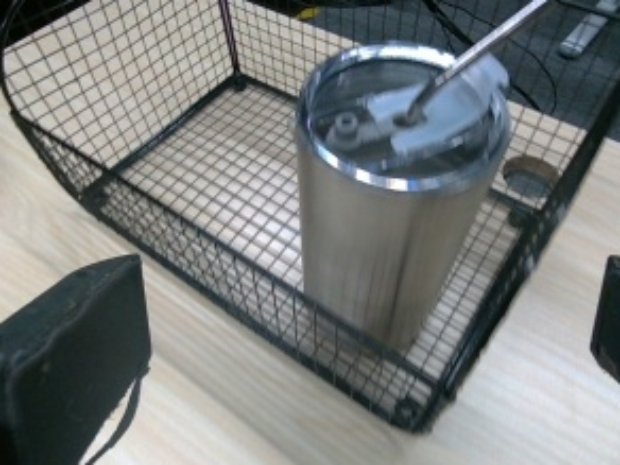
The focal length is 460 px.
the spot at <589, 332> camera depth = 30.5 cm
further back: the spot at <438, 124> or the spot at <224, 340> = the spot at <224, 340>
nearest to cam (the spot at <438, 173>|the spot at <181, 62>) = the spot at <438, 173>
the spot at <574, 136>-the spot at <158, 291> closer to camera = the spot at <158, 291>
